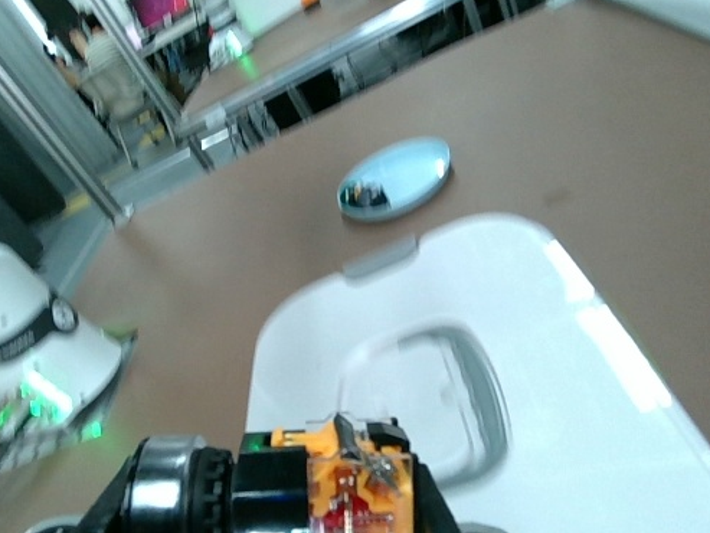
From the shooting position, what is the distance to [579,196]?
0.672 metres

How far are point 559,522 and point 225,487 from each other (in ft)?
0.610

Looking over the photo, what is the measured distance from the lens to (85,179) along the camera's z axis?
1.307m

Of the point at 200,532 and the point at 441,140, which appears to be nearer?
the point at 200,532

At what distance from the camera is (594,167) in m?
0.702

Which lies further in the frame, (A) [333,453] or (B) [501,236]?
(B) [501,236]

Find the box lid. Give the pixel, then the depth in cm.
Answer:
(576,422), 28.9 cm

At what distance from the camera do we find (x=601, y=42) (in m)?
0.967

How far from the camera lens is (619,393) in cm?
28.9

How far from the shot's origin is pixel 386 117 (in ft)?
3.707

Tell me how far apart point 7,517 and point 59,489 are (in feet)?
0.258

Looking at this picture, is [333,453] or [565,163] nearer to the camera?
[333,453]

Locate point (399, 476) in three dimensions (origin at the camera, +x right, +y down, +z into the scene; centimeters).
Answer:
(1.0, 4.7, 12.4)

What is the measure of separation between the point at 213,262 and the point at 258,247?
94 millimetres

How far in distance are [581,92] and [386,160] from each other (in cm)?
30.7

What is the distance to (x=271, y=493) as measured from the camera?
0.120 m

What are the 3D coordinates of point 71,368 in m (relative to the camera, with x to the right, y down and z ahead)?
(-0.394, 0.141, 0.744)

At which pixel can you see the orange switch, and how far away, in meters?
(346, 512), 0.121 meters

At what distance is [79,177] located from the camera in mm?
1302
